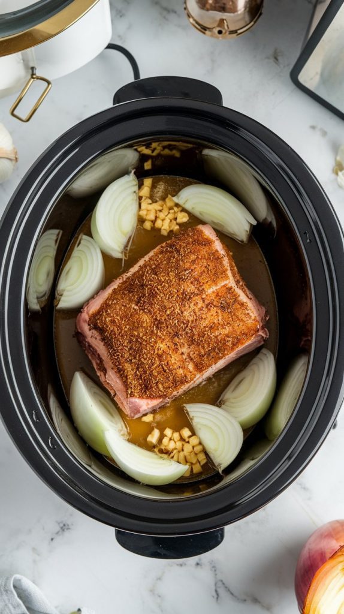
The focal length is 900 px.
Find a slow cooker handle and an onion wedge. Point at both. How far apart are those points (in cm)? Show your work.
Slow cooker handle: at (168, 90), depth ≈ 74.6 cm
Onion wedge: at (94, 412), depth ≈ 75.3 cm
Difference in the image plane ≈ 27.4 cm
Depth difference = 75.3 − 74.6 = 0.7 cm
Distance = √(difference in the image plane² + depth difference²) = √(27.4² + 0.7²) = 27.4 cm
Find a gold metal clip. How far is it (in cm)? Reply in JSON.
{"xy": [24, 93], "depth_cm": 70.7}
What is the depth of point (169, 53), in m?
0.845
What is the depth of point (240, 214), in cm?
78.9
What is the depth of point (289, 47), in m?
0.846
